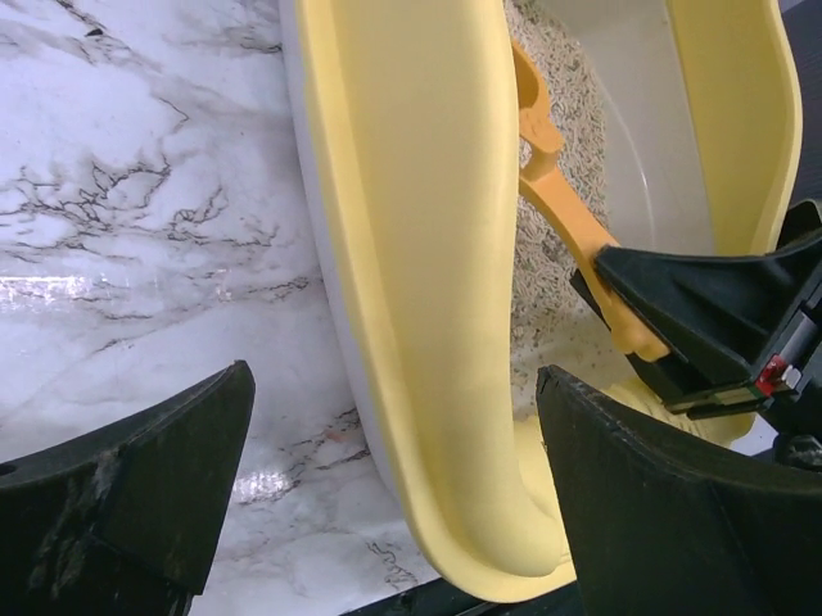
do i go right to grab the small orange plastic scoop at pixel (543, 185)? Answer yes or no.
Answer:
Yes.
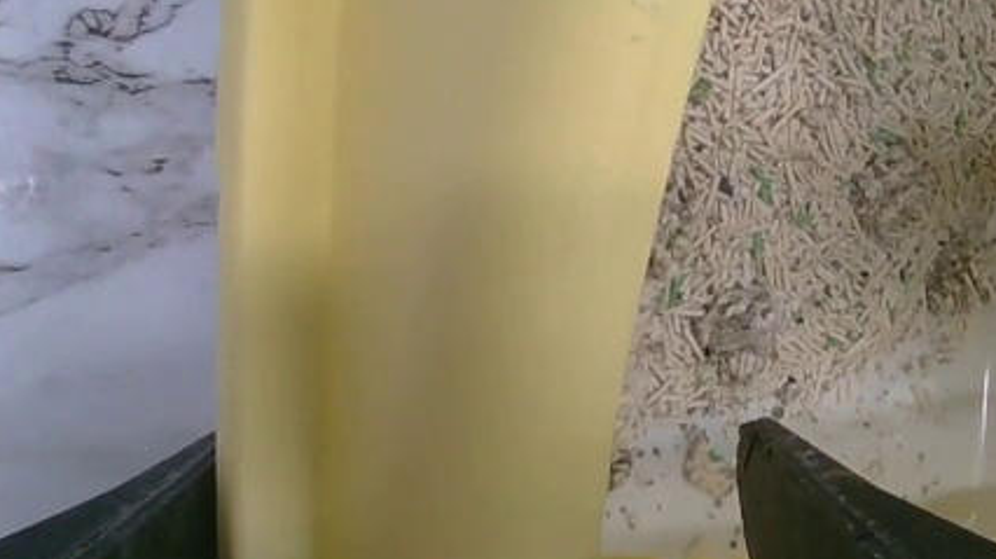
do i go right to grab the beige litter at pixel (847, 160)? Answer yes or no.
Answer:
Yes.
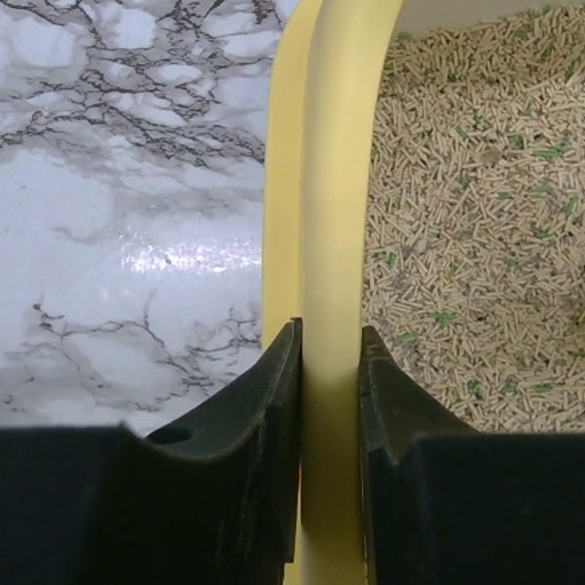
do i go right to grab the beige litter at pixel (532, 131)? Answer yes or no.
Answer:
Yes.
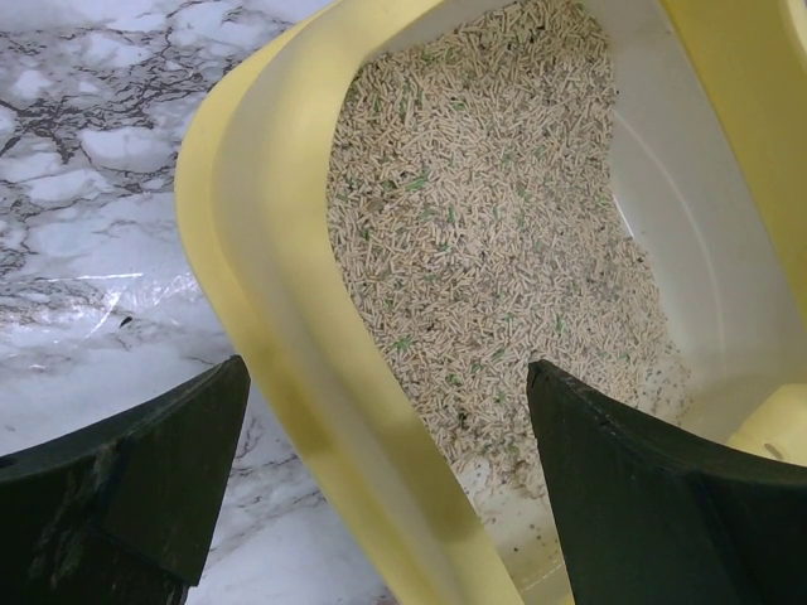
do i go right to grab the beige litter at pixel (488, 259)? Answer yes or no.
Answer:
Yes.
